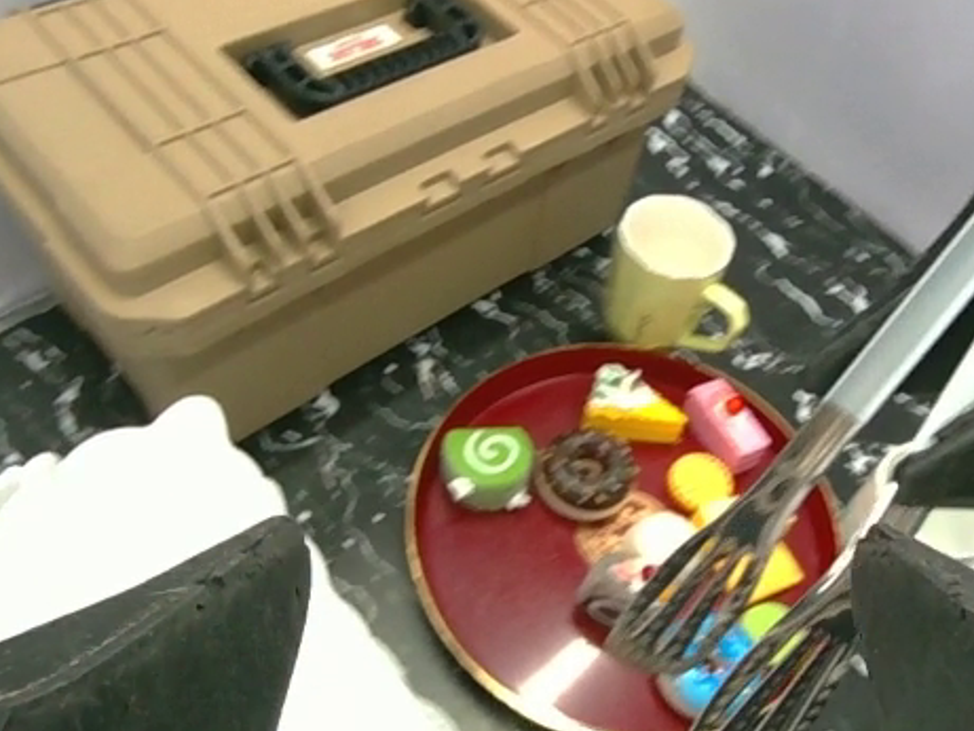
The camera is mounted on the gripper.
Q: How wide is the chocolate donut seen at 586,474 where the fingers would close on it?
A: The width of the chocolate donut seen at 586,474 is 2.6 in.
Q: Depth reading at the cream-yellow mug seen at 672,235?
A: The depth of the cream-yellow mug seen at 672,235 is 26.7 in.
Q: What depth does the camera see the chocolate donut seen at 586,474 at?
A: The estimated depth of the chocolate donut seen at 586,474 from the camera is 25.1 in.
